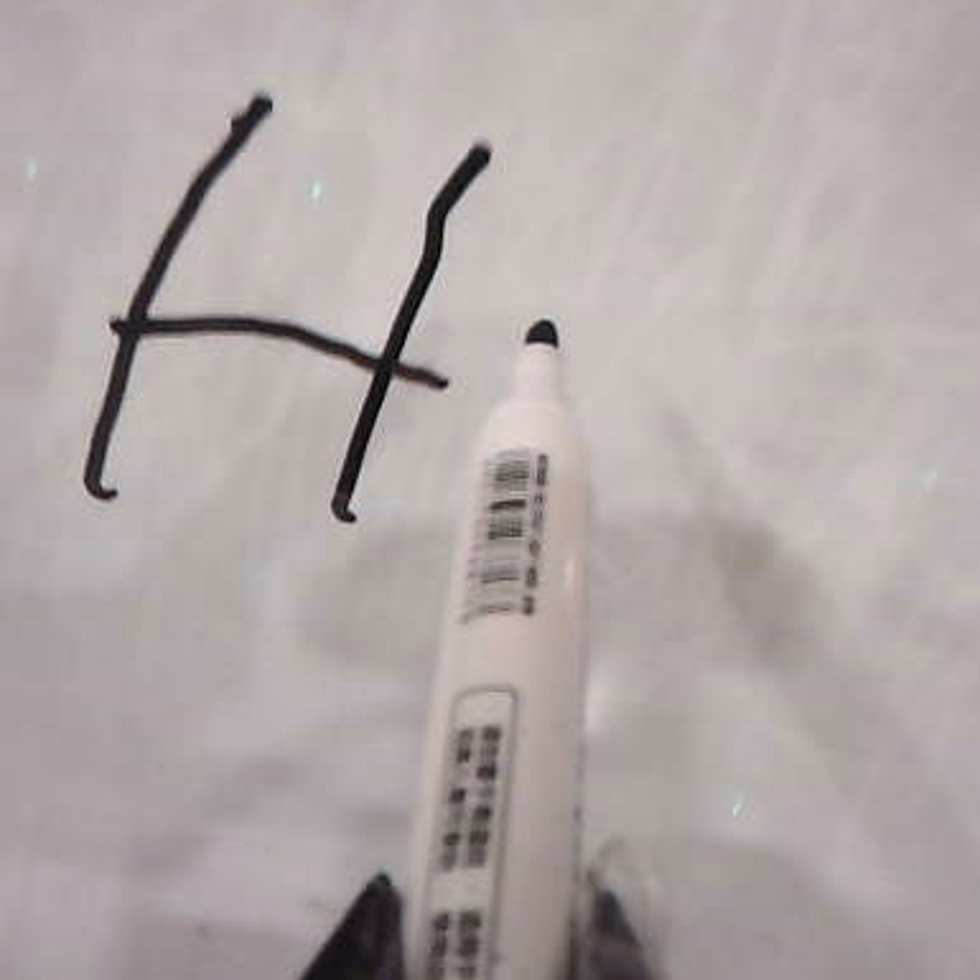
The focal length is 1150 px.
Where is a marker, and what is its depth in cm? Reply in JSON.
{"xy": [500, 810], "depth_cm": 9.8}
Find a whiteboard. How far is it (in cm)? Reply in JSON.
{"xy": [935, 204], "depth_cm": 16.9}
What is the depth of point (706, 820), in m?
0.21
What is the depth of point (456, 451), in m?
0.20
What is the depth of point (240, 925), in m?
0.24
